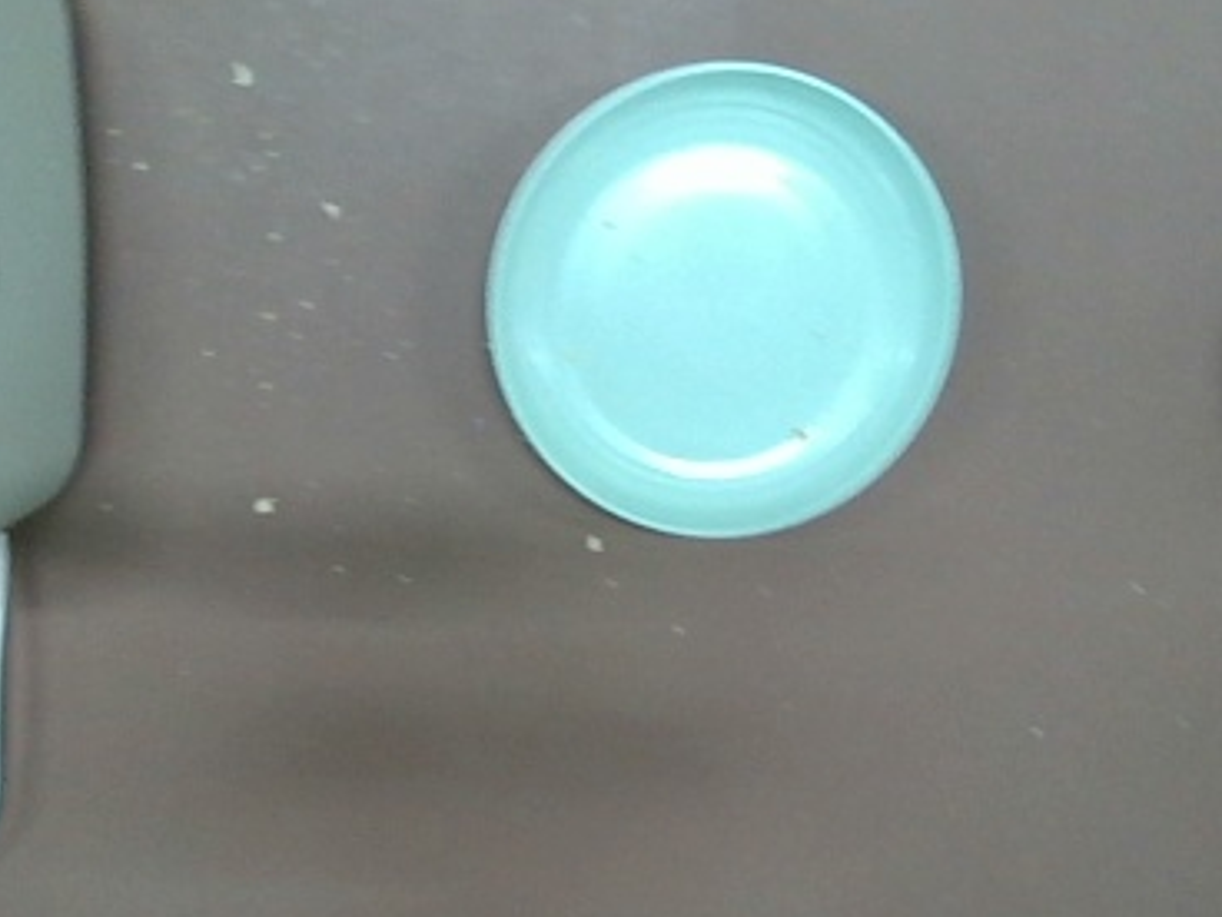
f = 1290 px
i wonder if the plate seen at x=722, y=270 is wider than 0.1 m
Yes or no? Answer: Yes.
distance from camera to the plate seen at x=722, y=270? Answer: 0.559 m.
